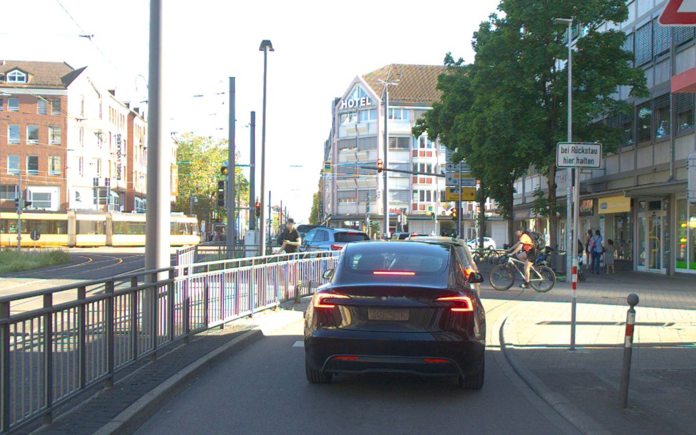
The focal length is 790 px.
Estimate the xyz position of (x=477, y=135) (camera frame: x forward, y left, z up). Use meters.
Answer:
(30.23, -4.93, 2.98)

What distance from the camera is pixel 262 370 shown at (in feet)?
28.9

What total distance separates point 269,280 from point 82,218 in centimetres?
6434

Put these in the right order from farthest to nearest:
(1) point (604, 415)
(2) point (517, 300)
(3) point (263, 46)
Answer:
(2) point (517, 300)
(3) point (263, 46)
(1) point (604, 415)

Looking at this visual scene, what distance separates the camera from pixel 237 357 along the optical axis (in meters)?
9.58

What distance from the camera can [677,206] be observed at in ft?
99.4

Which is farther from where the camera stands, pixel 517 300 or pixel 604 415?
pixel 517 300

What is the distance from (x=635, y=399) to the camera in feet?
23.8

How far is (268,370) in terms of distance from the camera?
28.8 ft

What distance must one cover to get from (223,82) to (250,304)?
14053 mm

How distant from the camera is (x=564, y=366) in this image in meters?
9.07

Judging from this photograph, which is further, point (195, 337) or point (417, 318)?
point (195, 337)

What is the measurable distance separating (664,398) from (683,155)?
2478 centimetres

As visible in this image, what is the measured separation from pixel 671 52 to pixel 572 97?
431 cm

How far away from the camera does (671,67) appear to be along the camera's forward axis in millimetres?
30711

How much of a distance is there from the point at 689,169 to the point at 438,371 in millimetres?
25268

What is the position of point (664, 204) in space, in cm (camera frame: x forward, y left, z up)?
(3150, -1259, 50)

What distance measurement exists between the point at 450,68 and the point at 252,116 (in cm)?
1500

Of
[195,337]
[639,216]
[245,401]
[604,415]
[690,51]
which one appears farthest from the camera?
[639,216]

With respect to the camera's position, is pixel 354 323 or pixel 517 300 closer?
pixel 354 323

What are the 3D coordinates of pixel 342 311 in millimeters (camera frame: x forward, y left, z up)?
(7452, 48, -843)

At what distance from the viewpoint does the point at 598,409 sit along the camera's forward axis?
6882 millimetres

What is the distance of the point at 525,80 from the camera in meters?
28.8
